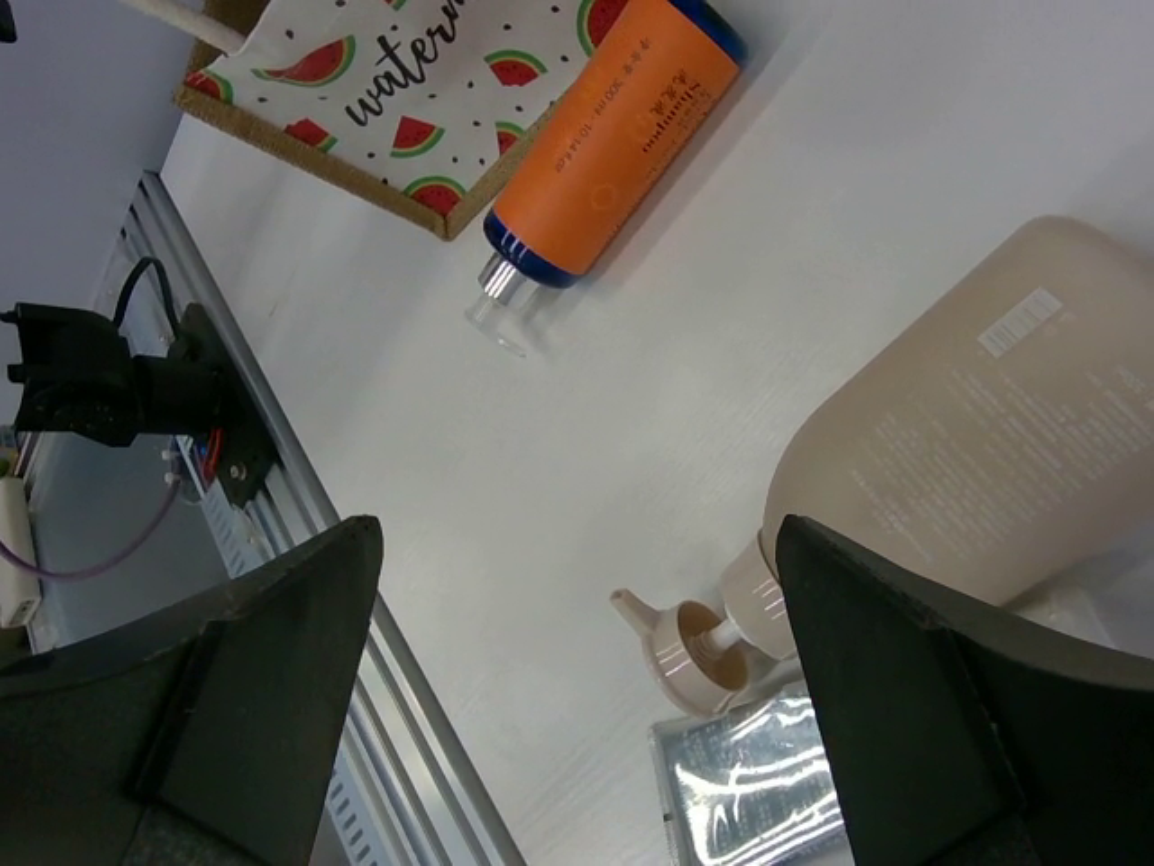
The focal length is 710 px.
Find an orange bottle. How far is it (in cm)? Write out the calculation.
Location: (613, 136)
Edge pixels: (545, 128), (643, 198)
Size in pixels = sqrt((643 - 545)^2 + (198 - 128)^2) = 120 px
Physical size ≈ 5.5 cm
Distance from the camera = focal length * physical size / size in pixels = 710 * 5.5 / 120 = 32.5 cm
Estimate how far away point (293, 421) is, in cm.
53.6
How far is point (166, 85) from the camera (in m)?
0.689
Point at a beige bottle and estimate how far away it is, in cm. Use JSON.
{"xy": [956, 433], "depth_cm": 20.8}
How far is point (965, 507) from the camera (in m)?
0.207
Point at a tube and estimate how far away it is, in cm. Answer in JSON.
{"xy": [758, 794], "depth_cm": 27.3}
